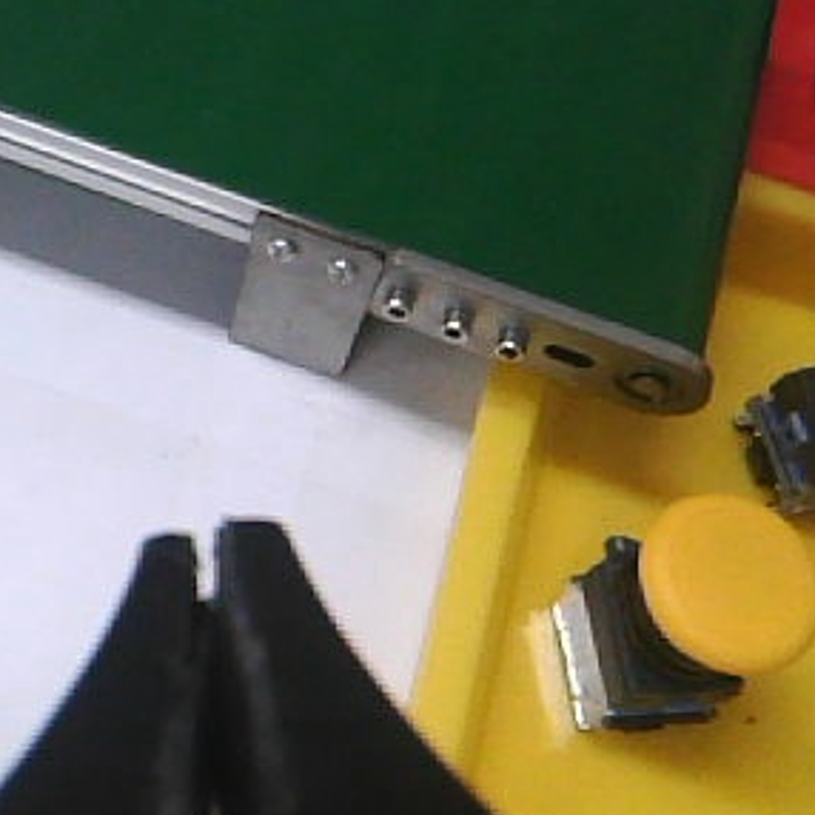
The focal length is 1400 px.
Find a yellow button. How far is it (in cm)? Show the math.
Pixel: (730, 579)
Opposite edges: (730, 497), (730, 671)
Span in pixels = 671 - 497 = 174 px
True span ≈ 3.6 cm
Depth = focal length * true span / span in pixels = 1400 * 3.6 / 174 = 29.0 cm
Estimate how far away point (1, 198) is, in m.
0.41
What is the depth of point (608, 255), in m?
0.34
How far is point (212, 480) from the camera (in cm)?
37.6
